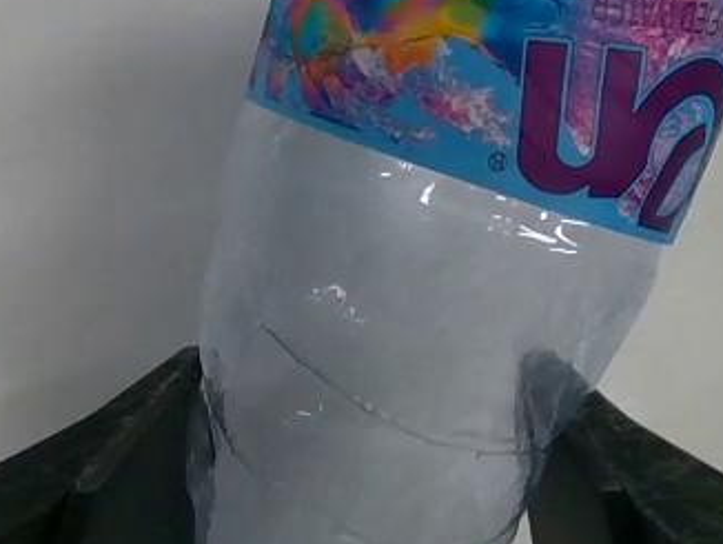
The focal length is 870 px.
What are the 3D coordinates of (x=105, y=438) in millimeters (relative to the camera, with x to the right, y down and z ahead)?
(-30, 19, 103)

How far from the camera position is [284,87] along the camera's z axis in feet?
0.327

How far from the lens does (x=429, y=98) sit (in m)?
0.091

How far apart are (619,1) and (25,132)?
12.5cm

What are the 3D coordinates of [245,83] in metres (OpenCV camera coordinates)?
(-0.024, -0.040, 0.183)

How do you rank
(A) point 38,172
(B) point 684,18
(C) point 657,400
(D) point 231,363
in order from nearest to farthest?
1. (B) point 684,18
2. (D) point 231,363
3. (A) point 38,172
4. (C) point 657,400

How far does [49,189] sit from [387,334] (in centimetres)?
10.1

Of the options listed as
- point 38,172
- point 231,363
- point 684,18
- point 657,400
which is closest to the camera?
point 684,18

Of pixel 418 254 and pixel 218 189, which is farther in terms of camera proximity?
pixel 218 189

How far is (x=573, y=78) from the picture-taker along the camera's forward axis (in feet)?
0.289

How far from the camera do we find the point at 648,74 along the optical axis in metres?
0.088

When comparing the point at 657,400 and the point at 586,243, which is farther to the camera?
the point at 657,400

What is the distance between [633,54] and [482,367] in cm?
3.8

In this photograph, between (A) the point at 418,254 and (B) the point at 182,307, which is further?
(B) the point at 182,307

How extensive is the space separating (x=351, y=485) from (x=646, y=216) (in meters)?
0.048

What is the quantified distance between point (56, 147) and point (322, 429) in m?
0.098

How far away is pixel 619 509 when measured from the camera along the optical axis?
0.079 meters

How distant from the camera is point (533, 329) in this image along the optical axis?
9.9cm

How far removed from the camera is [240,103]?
18.3 cm

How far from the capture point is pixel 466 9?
0.291 ft

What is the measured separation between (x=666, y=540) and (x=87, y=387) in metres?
0.135

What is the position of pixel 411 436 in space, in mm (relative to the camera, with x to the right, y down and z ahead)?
(6, 19, 103)

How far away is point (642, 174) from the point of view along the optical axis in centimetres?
9.2
